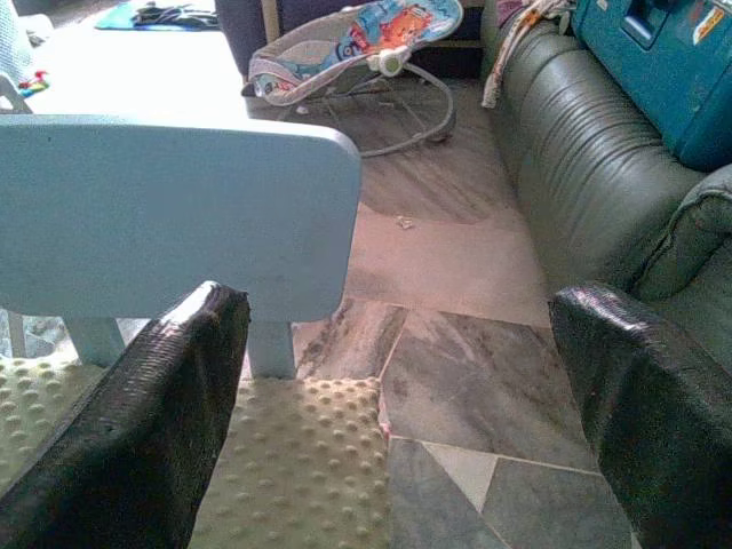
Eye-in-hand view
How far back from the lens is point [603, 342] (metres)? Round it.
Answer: About 0.08 m.
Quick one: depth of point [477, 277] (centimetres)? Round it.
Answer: About 108 cm.
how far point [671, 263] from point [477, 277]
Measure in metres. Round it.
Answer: About 0.49 m.
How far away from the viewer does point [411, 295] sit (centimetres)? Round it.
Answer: About 104 cm.
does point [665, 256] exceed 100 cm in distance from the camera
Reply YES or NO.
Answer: NO.
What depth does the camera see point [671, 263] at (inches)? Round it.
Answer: About 24 in.
